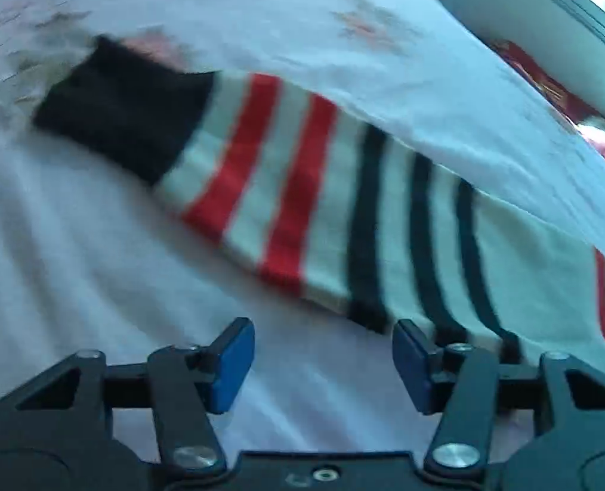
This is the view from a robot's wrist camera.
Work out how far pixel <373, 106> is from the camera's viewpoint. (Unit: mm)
307 mm
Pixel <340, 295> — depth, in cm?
20 cm
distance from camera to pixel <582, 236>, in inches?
14 in
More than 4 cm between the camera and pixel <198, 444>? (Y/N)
Y
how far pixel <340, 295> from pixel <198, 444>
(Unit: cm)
14 cm
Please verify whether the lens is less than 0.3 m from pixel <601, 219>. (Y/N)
N
